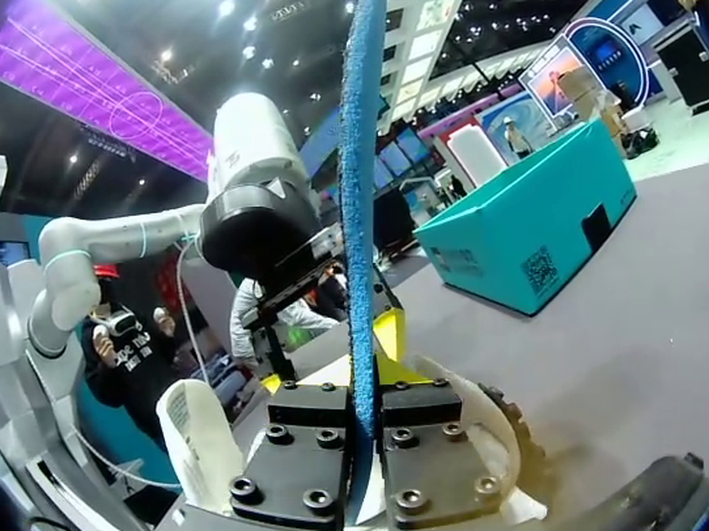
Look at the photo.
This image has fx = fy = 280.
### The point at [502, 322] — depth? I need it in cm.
30.7 centimeters.

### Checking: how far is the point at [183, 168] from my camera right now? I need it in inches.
Around 249.2 inches.

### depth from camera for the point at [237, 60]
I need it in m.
Roughly 4.452 meters.

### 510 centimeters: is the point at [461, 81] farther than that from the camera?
yep

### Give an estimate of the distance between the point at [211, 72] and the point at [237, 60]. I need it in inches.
~24.9 inches

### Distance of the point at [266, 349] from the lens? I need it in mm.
218 millimeters.

